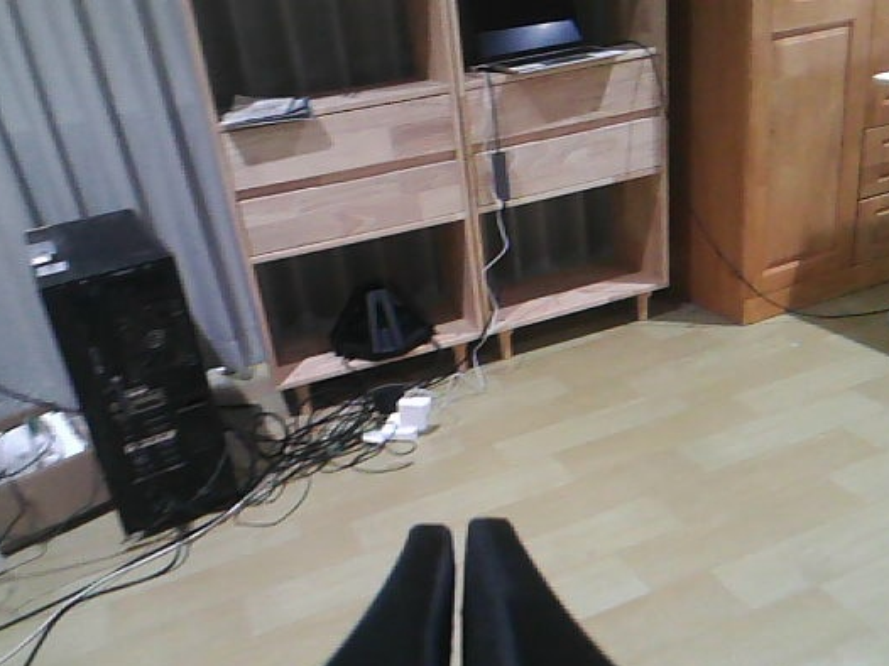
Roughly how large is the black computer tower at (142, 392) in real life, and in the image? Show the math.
True span: about 73.5 cm
Edge pixels: (89, 218), (183, 523)
Apparent span = sqrt((183 - 89)^2 + (523 - 218)^2) = 319 px
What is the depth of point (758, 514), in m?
1.61
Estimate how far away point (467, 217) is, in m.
2.15
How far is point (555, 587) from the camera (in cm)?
150.2
